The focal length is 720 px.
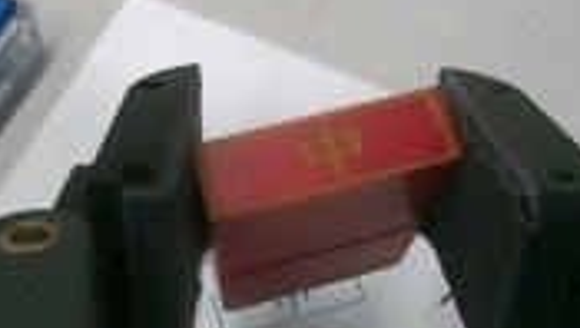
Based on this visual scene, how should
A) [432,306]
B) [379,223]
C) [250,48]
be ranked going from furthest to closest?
1. [250,48]
2. [432,306]
3. [379,223]

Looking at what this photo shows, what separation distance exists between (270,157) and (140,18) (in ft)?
0.311

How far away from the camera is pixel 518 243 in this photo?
8.1cm

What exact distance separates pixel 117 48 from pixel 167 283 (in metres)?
0.102

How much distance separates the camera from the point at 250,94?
16.7cm

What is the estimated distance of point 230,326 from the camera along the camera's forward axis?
0.468ft

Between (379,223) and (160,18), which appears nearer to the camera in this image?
(379,223)

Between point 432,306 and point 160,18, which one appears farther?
point 160,18

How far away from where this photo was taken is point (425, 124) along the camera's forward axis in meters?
0.098

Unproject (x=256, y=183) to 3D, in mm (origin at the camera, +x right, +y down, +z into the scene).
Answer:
(-4, 3, 91)

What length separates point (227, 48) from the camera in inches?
6.79

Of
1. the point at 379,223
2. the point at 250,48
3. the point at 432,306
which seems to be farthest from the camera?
the point at 250,48

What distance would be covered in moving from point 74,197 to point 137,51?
9.1cm

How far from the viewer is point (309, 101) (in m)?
0.168

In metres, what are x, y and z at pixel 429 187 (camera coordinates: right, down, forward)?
(0.019, 0.003, 0.100)

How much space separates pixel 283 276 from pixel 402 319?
0.044 meters

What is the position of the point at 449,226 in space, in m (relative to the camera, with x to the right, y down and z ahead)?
(0.022, 0.009, 0.101)

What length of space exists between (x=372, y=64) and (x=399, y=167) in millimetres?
83

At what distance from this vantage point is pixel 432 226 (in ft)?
0.354

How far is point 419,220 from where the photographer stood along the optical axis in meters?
0.108

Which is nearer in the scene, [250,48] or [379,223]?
[379,223]

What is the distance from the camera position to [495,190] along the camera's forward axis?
8.7 cm
